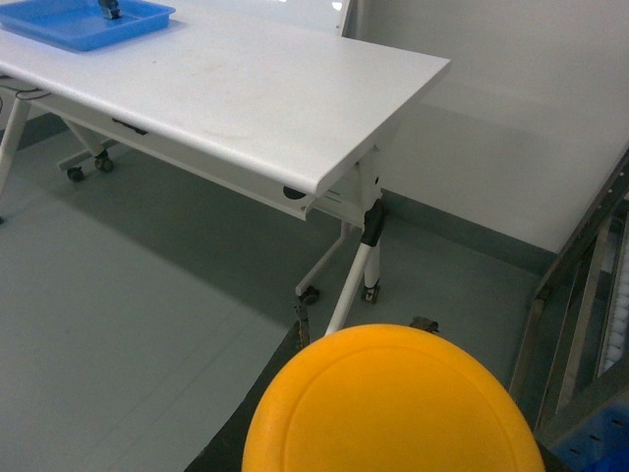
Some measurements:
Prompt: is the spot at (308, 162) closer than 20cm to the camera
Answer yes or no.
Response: no

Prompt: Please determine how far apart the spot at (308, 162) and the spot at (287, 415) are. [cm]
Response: 44.2cm

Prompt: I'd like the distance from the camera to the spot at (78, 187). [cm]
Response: 164.9cm

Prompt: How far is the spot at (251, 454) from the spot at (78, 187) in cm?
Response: 189.4cm

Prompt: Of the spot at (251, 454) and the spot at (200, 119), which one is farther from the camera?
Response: the spot at (200, 119)

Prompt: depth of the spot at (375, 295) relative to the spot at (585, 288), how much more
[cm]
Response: 32.4cm

